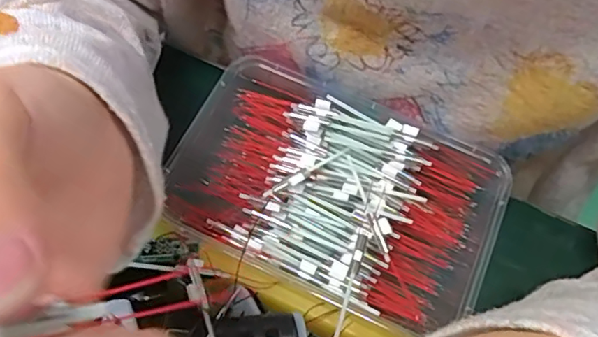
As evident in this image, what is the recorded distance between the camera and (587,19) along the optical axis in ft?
0.72

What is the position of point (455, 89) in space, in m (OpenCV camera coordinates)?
(0.078, -0.039, 0.273)

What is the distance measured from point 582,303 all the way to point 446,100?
0.12 meters

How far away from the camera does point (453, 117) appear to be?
0.29 m

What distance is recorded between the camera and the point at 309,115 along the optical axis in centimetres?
30.0

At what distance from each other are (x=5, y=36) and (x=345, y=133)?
0.559 ft

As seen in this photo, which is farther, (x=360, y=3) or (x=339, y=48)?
(x=339, y=48)

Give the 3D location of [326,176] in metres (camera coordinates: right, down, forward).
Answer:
(0.015, 0.004, 0.299)

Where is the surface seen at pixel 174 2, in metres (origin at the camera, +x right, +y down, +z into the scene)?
(-0.070, -0.093, 0.304)

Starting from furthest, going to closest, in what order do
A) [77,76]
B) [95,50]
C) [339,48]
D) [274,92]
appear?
[274,92] > [339,48] > [95,50] > [77,76]

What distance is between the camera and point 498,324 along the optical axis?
0.564 ft

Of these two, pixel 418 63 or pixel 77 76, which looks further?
pixel 418 63

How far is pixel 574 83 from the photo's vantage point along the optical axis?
0.24 meters

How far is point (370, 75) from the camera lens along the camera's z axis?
0.935 ft

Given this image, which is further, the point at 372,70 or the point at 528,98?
the point at 372,70

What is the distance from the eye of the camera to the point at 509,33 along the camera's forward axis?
241 millimetres

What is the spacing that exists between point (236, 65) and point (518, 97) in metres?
0.15

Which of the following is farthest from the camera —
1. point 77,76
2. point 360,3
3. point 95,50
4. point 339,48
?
point 339,48

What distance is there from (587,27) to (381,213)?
0.430 feet

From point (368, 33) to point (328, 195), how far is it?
8.8 cm

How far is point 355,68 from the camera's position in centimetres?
28.4

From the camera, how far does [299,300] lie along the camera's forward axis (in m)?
0.28
